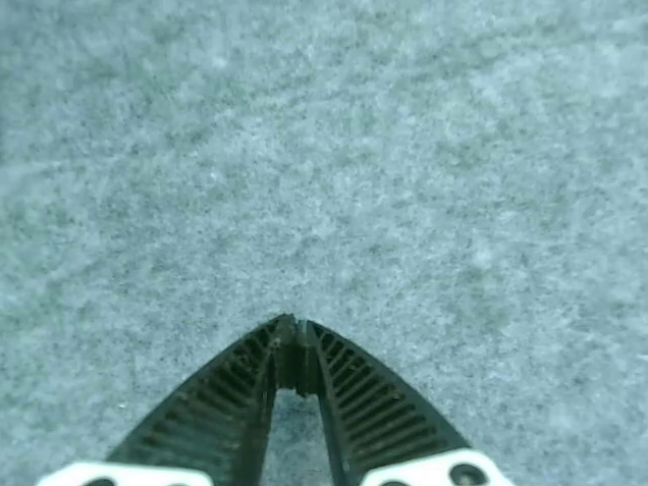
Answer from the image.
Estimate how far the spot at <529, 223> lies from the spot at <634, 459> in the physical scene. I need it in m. It comes to 0.067m.
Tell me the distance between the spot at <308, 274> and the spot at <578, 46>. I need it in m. That's roughly 0.101m.
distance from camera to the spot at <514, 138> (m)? Close to 0.130m.
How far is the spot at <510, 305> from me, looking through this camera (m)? Close to 0.127m.
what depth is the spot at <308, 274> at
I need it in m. 0.133m.
